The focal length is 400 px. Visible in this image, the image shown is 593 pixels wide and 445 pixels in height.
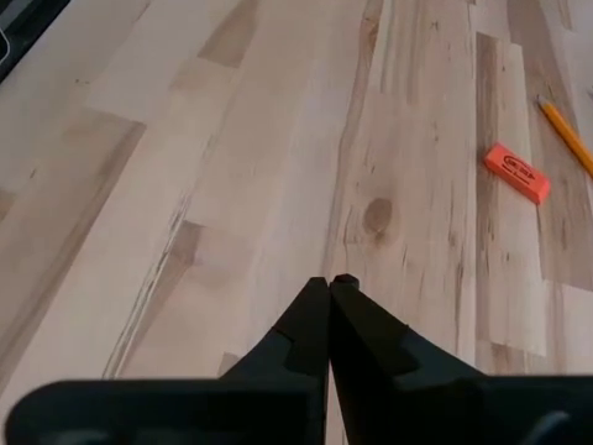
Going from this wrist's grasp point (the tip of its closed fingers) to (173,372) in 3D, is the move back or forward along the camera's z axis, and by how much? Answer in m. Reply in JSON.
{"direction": "forward", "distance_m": 0.078}

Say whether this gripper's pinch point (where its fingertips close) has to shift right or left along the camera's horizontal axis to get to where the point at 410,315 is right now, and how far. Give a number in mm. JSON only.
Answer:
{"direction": "right", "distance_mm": 53}

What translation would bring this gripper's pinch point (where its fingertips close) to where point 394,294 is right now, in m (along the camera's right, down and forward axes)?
(0.045, 0.021, 0.116)

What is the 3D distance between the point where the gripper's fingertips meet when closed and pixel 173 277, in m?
0.12

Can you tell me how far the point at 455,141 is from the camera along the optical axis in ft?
0.95

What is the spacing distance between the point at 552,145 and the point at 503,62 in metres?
0.09

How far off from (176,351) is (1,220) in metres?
0.12

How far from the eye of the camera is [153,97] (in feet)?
0.86

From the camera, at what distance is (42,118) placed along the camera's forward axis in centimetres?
24.0

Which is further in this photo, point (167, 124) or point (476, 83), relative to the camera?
point (476, 83)

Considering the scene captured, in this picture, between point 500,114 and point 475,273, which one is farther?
point 500,114

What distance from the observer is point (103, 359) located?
0.18m

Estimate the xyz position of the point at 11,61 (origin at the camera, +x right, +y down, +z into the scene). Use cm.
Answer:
(-17.9, -10.1, 24.9)

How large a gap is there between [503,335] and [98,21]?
33.6cm

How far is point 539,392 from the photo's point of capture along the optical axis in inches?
1.38

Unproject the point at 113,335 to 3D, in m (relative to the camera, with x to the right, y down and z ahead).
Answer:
(-0.088, 0.054, 0.190)

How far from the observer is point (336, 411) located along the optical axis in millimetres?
191

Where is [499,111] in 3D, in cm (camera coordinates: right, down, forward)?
(15.8, -8.6, 31.1)

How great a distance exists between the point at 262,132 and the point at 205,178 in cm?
5.1

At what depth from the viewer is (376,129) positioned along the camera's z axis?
0.28 meters

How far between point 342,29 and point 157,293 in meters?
0.25

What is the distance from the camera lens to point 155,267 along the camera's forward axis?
0.21 metres

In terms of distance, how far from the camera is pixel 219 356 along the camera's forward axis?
0.19m

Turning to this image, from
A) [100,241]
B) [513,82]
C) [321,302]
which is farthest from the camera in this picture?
[513,82]

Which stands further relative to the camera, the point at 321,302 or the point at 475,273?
the point at 475,273

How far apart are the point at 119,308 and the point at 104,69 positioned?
16.4 cm

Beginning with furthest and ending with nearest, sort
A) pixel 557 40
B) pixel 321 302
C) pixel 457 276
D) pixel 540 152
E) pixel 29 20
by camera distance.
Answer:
pixel 557 40 → pixel 540 152 → pixel 29 20 → pixel 457 276 → pixel 321 302
